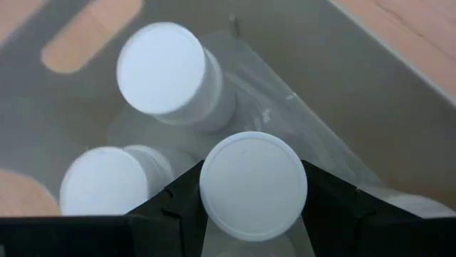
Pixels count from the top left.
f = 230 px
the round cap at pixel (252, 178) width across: 1.4 in
